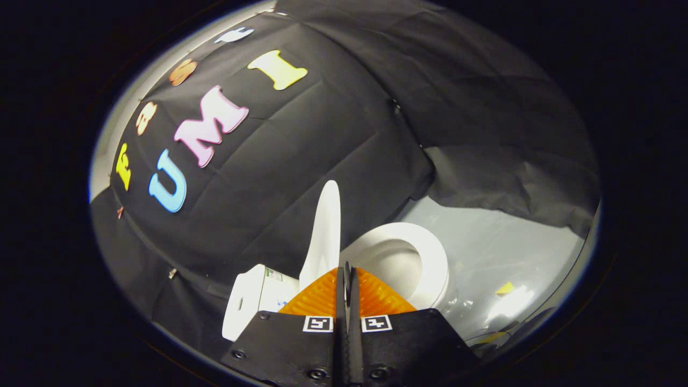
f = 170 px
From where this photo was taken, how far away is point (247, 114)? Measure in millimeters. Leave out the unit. 581
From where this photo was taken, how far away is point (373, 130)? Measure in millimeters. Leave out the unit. 786
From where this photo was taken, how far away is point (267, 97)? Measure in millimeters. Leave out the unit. 576
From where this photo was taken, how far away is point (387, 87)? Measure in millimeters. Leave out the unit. 671
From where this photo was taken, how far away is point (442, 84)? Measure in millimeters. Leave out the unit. 451
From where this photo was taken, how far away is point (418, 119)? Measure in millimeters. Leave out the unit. 753
